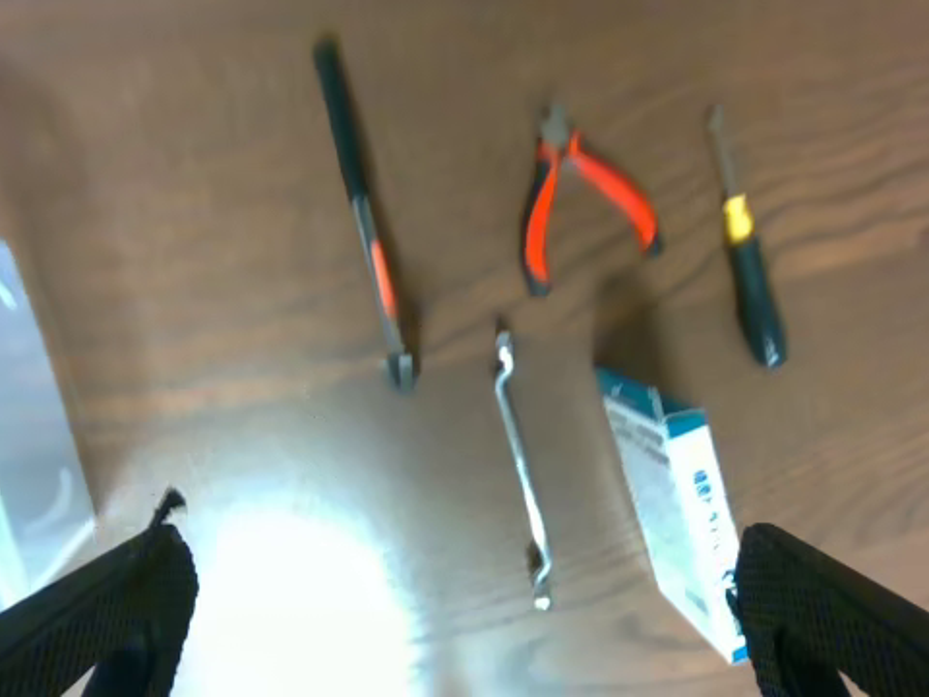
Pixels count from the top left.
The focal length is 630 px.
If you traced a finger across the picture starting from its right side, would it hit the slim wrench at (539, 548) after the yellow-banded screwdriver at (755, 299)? yes
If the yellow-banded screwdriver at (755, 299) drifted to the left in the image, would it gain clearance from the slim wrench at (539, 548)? no
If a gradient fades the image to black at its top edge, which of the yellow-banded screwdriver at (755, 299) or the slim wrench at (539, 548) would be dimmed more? the yellow-banded screwdriver
